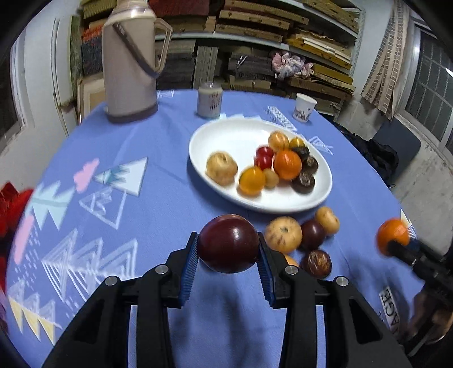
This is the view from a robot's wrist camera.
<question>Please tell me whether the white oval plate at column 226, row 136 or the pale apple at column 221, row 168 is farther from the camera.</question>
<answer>The white oval plate</answer>
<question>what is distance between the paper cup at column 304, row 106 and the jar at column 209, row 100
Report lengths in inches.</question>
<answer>Approx. 12.1 inches</answer>
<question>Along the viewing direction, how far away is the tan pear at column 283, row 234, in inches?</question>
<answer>Approx. 7.4 inches</answer>
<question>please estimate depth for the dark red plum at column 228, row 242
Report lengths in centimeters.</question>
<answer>Approx. 9.4 centimeters</answer>
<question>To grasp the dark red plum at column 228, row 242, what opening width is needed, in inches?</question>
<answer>Approx. 1.5 inches</answer>
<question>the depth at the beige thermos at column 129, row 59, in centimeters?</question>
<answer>Approx. 26.9 centimeters</answer>
